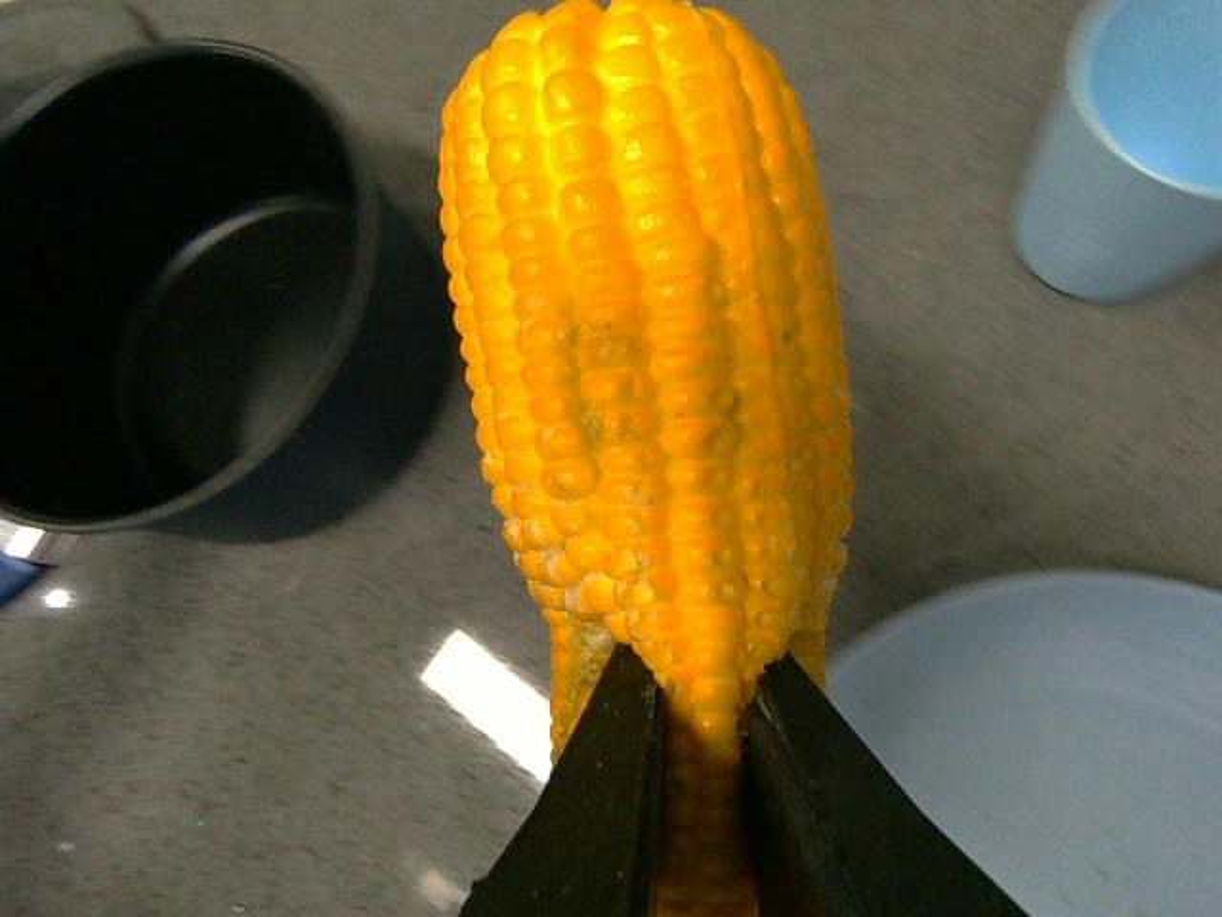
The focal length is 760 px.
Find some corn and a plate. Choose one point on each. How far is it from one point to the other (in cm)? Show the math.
Corn: pixel (634, 224), depth: about 8.6 cm
Plate: pixel (1041, 707), depth: about 23.2 cm
Offset across the image: about 16.4 cm
Depth offset = 23.2 - 8.6 = 14.6 cm
Distance = sqrt(offset across the image^2 + depth offset^2) = sqrt(16.4^2 + 14.6^2) = 22.0 cm
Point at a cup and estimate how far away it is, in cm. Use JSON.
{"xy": [1117, 214], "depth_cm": 22.2}
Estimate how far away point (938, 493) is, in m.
0.261
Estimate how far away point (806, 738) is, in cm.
7.6
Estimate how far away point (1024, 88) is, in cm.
29.2
